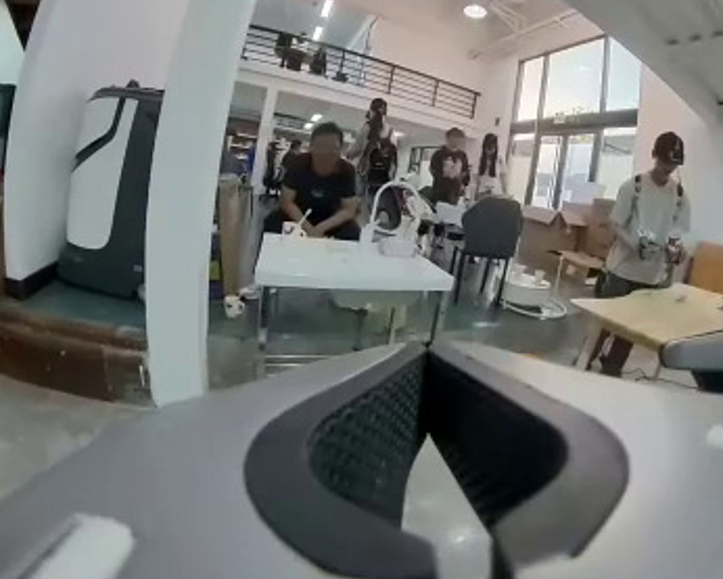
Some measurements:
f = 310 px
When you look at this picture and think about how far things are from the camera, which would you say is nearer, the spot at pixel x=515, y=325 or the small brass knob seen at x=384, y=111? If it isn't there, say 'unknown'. unknown
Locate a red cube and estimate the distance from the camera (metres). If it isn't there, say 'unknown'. unknown
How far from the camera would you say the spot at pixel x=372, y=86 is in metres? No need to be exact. Approximately 6.2 metres
